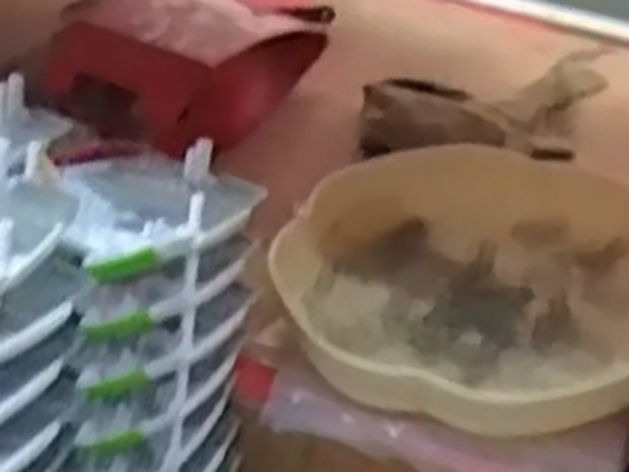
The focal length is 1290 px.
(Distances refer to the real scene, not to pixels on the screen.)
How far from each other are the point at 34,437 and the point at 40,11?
1.344 feet

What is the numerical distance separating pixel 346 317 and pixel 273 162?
0.591ft

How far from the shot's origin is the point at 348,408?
578 millimetres

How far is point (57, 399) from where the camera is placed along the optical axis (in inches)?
18.52

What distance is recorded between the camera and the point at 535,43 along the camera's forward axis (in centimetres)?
87.6

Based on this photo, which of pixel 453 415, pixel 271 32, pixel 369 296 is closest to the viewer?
pixel 453 415

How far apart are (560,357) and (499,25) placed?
0.368m

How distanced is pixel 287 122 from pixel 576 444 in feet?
1.019

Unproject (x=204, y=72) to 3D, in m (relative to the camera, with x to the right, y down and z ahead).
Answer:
(-0.061, -0.090, 0.711)

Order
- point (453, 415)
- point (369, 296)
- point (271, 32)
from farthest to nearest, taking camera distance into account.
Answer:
point (271, 32) > point (369, 296) > point (453, 415)

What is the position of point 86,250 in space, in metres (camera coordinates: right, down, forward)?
(-0.085, 0.005, 0.486)

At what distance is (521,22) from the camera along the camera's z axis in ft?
2.979

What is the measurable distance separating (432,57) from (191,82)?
200 millimetres

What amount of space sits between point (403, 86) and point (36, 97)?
8.60 inches

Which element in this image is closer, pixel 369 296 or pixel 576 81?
pixel 369 296

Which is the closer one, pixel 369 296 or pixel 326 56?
pixel 369 296

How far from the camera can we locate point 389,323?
61.1cm

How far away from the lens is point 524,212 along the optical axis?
27.02 inches

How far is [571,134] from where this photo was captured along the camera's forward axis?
77.4cm

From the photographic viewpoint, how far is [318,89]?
80.7 centimetres

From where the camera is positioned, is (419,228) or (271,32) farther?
(271,32)

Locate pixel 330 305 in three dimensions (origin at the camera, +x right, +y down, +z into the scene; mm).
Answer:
(8, 34, 634)

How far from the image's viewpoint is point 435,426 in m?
0.563
